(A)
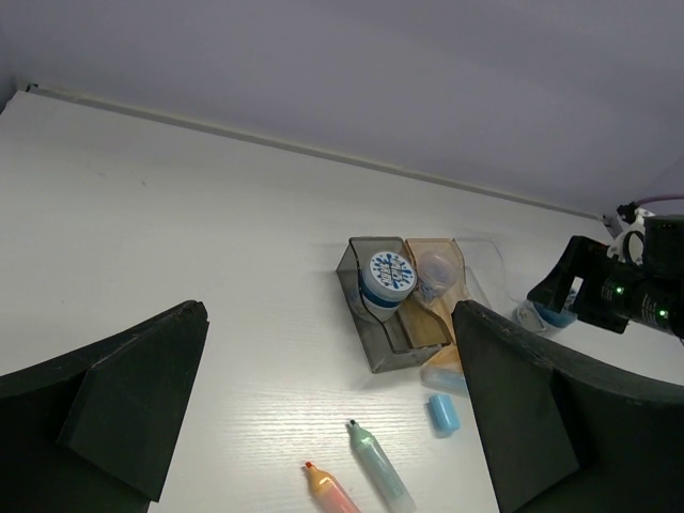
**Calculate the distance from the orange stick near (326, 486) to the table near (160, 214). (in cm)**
About 36.7 cm

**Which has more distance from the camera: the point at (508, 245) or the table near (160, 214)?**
The point at (508, 245)

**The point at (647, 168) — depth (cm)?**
About 86.5 cm

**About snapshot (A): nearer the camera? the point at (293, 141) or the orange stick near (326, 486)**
The orange stick near (326, 486)

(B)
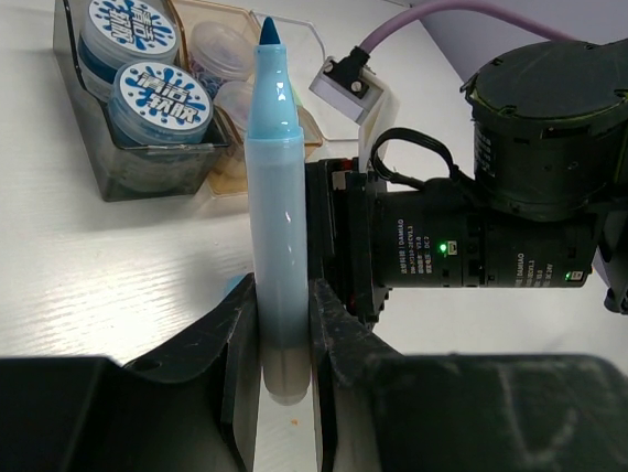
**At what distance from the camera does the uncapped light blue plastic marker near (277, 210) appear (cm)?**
About 10.5 cm

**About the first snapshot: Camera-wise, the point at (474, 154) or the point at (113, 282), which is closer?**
The point at (113, 282)

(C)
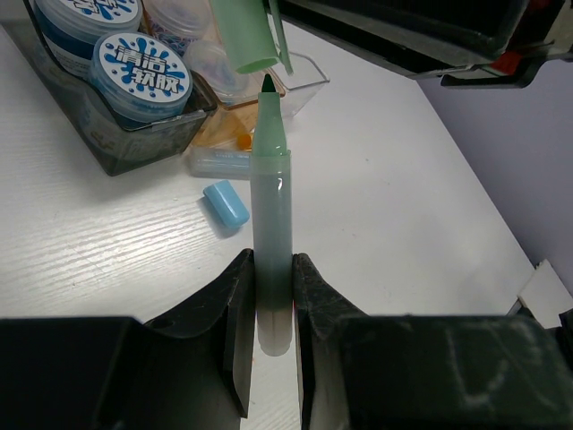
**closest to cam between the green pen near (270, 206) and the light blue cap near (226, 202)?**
The green pen

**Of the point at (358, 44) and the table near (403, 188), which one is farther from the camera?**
The table near (403, 188)

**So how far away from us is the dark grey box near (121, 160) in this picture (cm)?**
About 24.8 cm

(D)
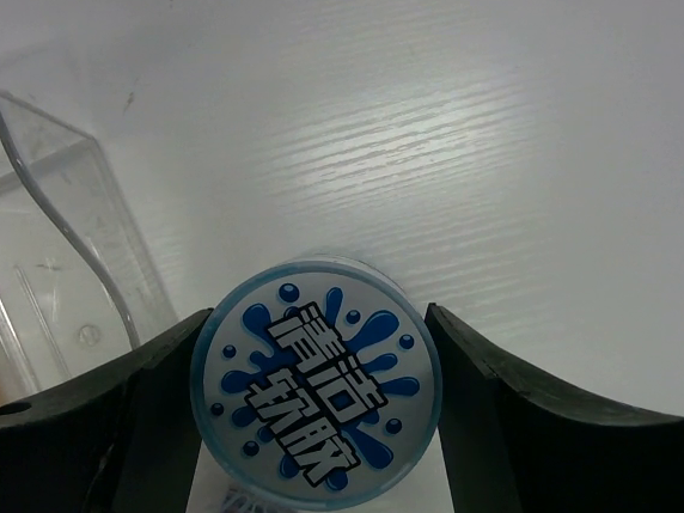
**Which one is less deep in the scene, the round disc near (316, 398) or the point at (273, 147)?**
The round disc near (316, 398)

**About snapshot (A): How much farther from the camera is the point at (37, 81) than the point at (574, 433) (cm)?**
About 52.8 cm

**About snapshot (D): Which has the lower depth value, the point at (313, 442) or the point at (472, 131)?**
The point at (313, 442)

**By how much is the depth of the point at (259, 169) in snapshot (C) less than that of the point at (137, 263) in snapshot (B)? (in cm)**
17.1 cm

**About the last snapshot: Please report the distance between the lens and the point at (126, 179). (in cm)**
About 19.4 cm

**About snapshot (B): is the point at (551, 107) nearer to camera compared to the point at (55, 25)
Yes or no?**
Yes

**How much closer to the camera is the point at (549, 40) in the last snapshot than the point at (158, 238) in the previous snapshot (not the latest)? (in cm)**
6.9 cm

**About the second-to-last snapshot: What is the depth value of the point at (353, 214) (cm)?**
About 40.4 cm

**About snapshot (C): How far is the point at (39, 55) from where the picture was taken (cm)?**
About 24.6 cm

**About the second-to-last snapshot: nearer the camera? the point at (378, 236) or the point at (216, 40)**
The point at (216, 40)

